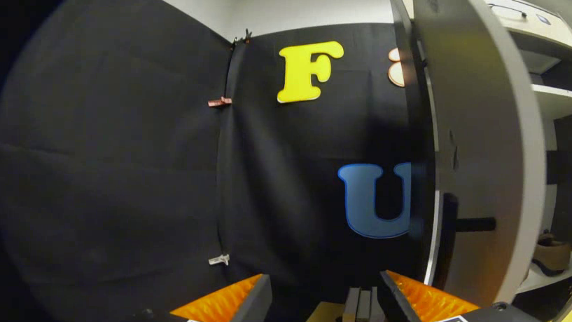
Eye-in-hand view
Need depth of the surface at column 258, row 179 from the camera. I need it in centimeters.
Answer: 89.1
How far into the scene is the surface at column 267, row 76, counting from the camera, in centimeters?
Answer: 93.2
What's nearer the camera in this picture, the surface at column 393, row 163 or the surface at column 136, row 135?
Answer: surface at column 136, row 135
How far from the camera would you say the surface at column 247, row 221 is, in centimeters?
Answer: 87.7
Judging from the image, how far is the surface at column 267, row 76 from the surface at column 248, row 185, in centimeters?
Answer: 54.2
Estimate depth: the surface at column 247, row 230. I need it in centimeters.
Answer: 87.2
